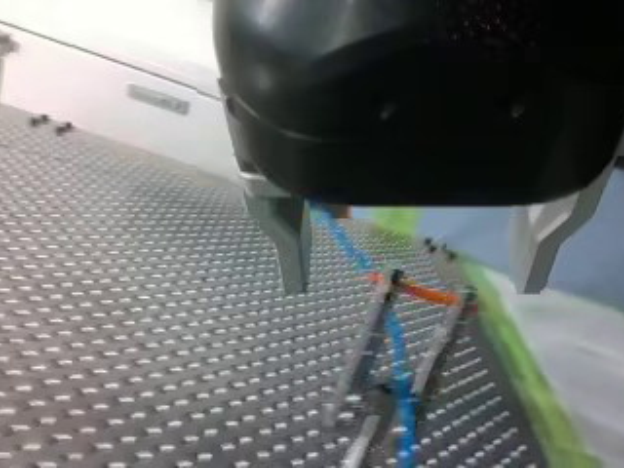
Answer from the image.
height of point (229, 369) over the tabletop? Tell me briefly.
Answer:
Its height is 0.0 inches.
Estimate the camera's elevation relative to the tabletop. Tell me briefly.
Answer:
The camera is at 8.9 inches.
